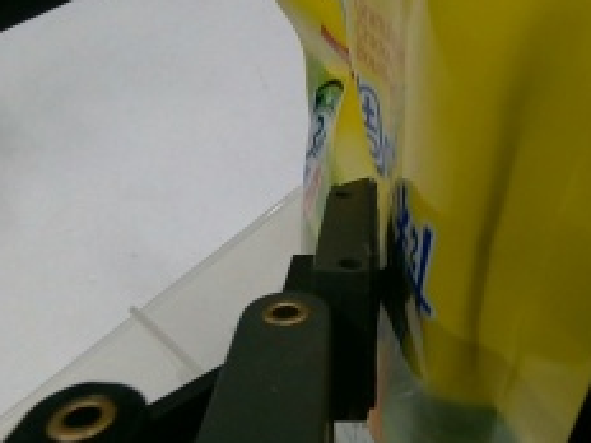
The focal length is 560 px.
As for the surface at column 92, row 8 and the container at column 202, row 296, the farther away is the surface at column 92, row 8.
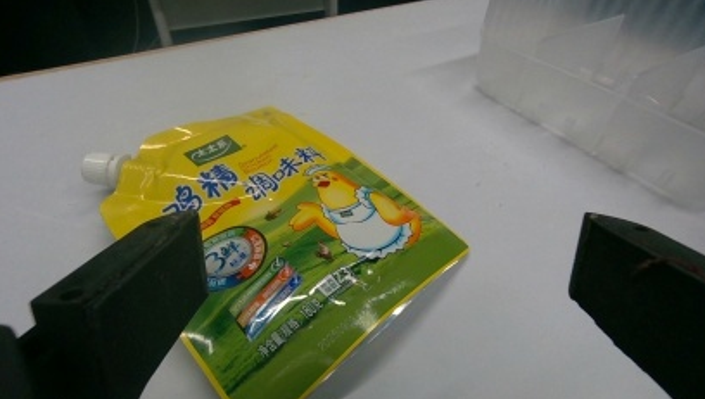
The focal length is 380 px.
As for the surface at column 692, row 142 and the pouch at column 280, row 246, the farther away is the surface at column 692, row 142.
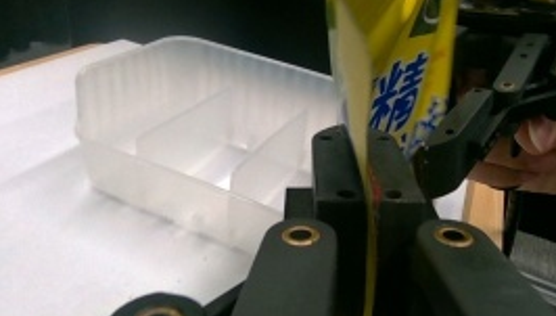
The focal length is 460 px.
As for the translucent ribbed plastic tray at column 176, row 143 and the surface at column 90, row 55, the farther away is the surface at column 90, row 55.
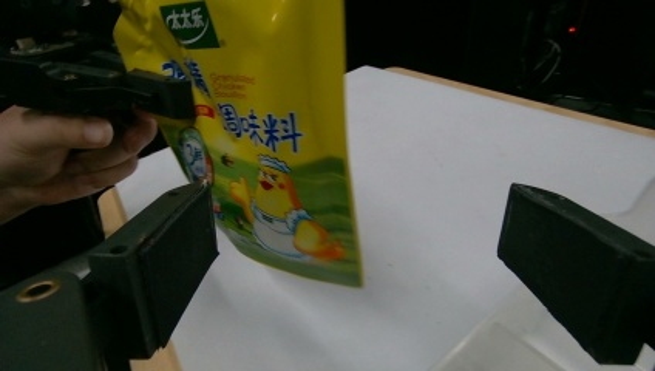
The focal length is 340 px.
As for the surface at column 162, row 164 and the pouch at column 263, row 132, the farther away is the surface at column 162, row 164.
